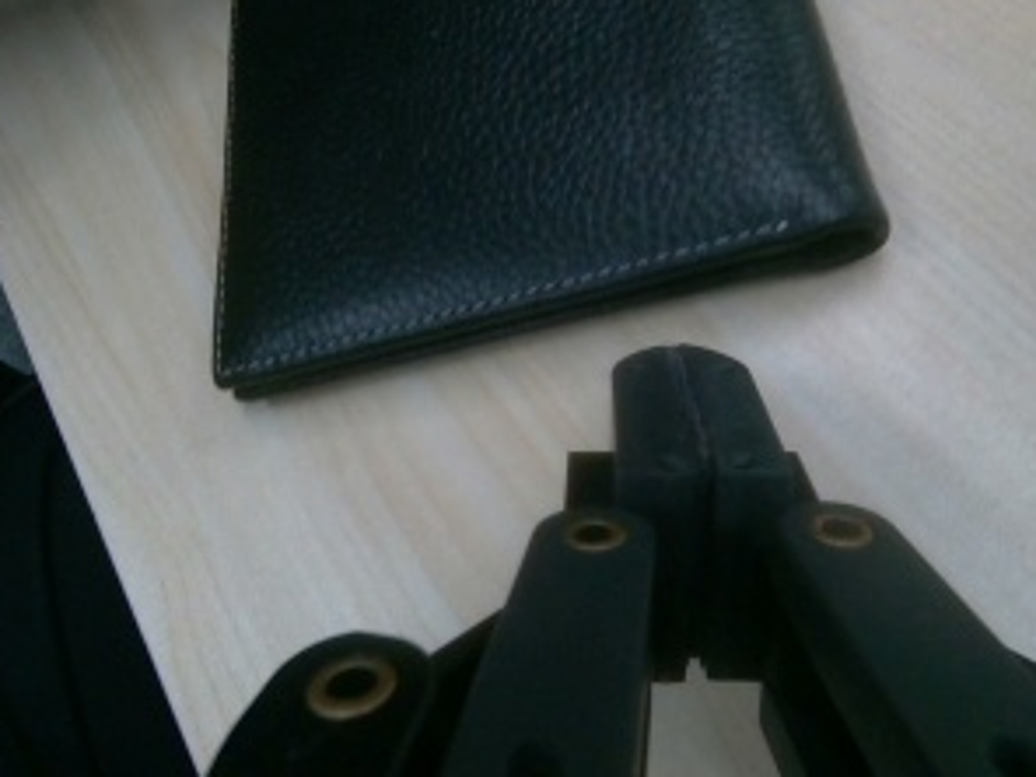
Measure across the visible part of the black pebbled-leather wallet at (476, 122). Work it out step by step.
Real size ≈ 11.4 cm
Opposite edges: (224, 179), (825, 44)
Apparent size = √((825 − 224)² + (179 − 44)²) = 616 px
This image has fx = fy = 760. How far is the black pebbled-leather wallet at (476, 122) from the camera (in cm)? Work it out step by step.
Distance = focal length × real size / apparent size = 760 × 11.4 / 616 = 14.1 cm
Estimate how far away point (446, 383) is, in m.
0.14
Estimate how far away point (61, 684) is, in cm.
21.7
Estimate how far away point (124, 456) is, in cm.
14.7
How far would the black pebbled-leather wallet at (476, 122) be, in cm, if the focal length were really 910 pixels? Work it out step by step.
Distance = focal length × real size / apparent size = 910 × 11.4 / 616 = 16.8 cm
